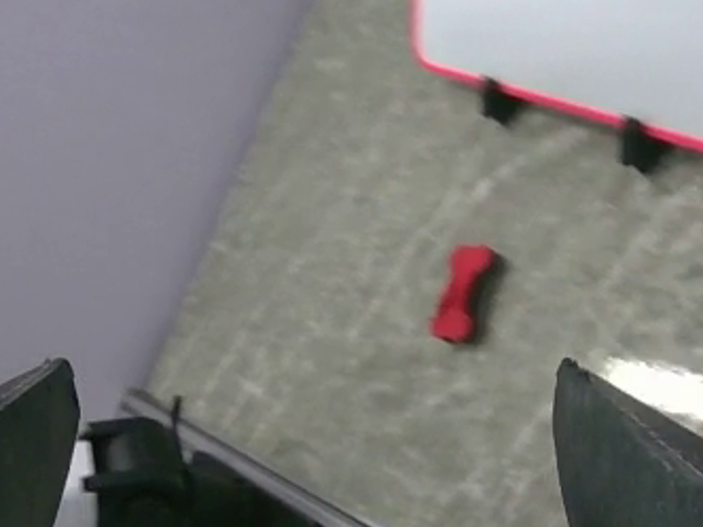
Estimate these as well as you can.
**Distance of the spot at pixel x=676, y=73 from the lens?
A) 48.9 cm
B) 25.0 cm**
A

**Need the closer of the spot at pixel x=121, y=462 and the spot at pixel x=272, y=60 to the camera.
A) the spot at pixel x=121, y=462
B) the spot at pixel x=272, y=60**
A

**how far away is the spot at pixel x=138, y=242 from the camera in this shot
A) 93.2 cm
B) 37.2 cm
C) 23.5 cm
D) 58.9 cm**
A

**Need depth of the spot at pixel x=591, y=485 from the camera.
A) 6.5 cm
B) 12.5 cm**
B

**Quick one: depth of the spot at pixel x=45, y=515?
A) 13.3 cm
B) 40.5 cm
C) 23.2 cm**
A

